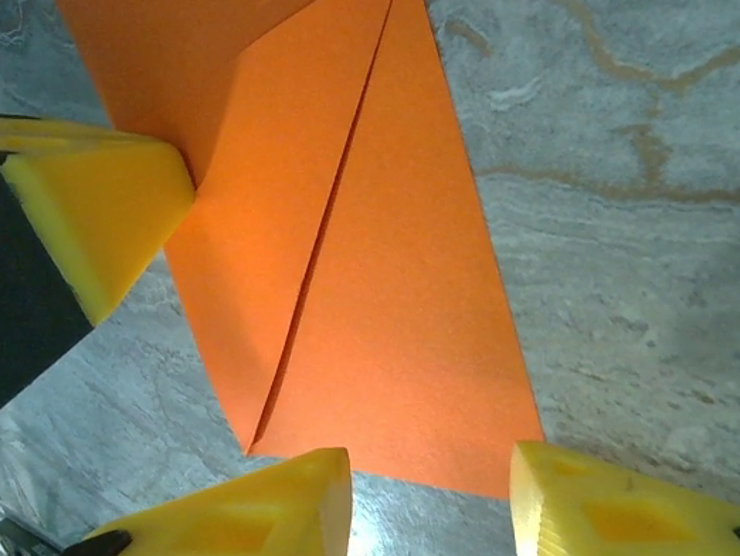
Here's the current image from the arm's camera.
Please report the distance between the lens and the orange sheet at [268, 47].
Answer:
10.4 cm
lateral offset of the orange sheet from the gripper fingers?
Answer:
3.0 cm to the left
